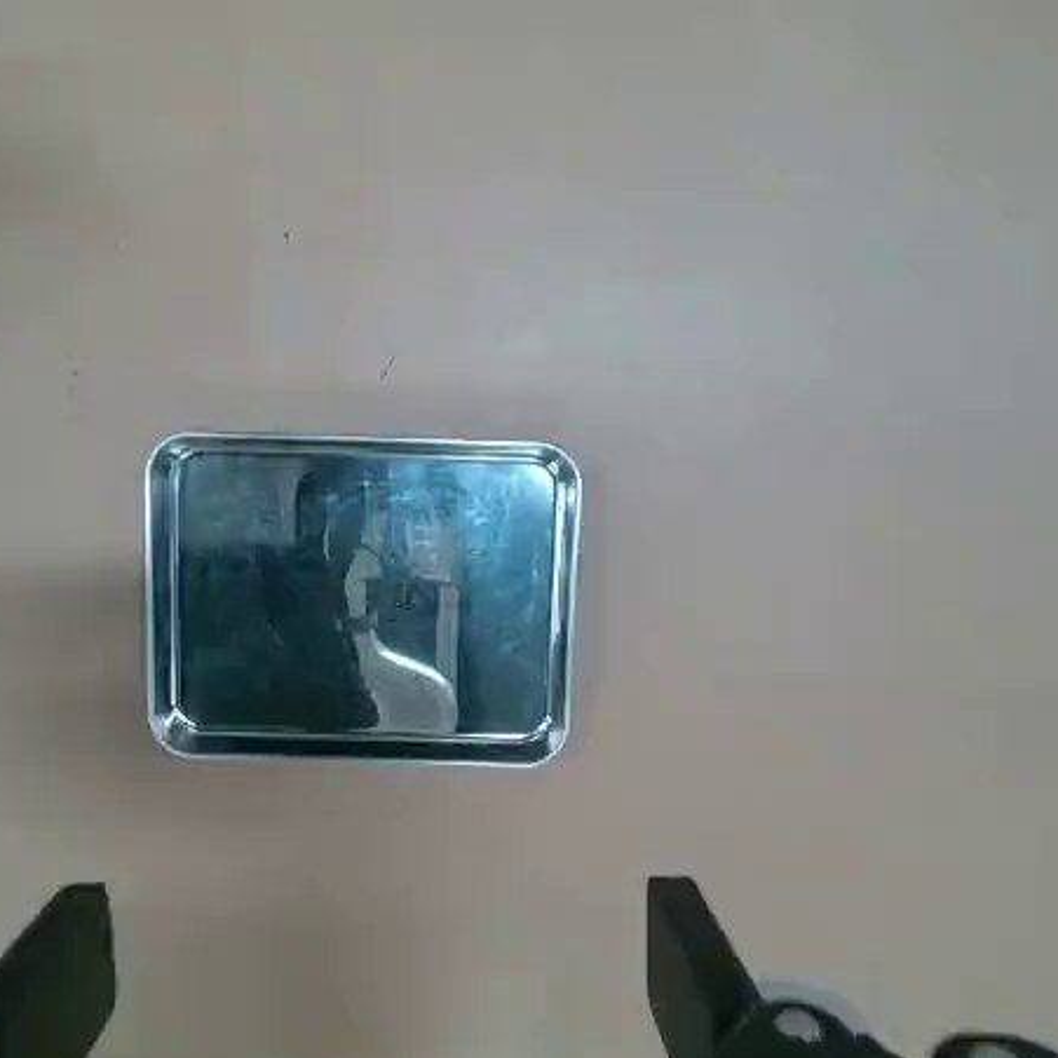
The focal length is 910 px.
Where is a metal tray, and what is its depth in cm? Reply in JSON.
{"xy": [364, 597], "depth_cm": 57.5}
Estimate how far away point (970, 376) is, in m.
0.560
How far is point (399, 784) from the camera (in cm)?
59.6
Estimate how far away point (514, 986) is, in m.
0.615
